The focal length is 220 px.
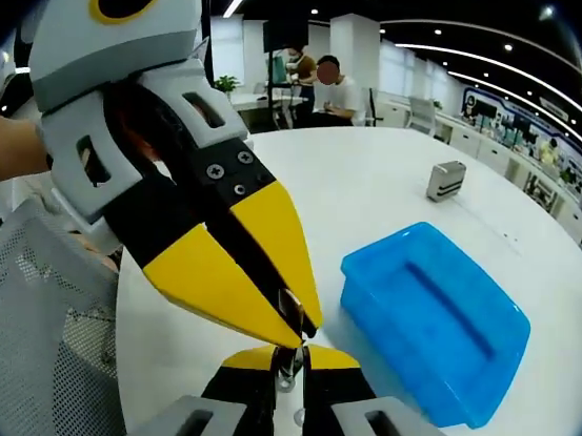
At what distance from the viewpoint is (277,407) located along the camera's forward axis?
11.5 cm

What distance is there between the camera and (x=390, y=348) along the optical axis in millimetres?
132

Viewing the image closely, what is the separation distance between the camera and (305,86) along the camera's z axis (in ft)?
6.908

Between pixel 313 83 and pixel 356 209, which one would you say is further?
pixel 313 83

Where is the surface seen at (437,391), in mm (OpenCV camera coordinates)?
(98, 111, 88)

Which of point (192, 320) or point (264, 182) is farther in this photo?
point (192, 320)

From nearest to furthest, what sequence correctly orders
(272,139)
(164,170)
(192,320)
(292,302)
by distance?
1. (292,302)
2. (192,320)
3. (164,170)
4. (272,139)

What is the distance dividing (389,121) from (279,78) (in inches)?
72.80

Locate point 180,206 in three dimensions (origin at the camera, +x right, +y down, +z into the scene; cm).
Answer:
(-3.3, -0.4, 6.1)

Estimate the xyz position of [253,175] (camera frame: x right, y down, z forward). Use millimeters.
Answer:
(-13, -15, 76)

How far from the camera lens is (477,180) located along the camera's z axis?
0.481m

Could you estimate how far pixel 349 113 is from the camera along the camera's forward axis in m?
1.821

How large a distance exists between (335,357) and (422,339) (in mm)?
130

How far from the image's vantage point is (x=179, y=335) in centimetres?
15.8

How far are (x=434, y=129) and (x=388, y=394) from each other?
108.22 inches

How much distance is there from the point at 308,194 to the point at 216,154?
0.932ft

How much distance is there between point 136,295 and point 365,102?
2312 mm

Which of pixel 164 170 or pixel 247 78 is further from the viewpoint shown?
pixel 247 78

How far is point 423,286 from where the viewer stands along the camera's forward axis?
200mm

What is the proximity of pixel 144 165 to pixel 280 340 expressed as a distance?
7.2cm

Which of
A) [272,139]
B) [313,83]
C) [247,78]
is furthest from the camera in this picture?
[247,78]

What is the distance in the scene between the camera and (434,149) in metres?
0.674

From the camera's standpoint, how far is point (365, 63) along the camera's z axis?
9.382 feet
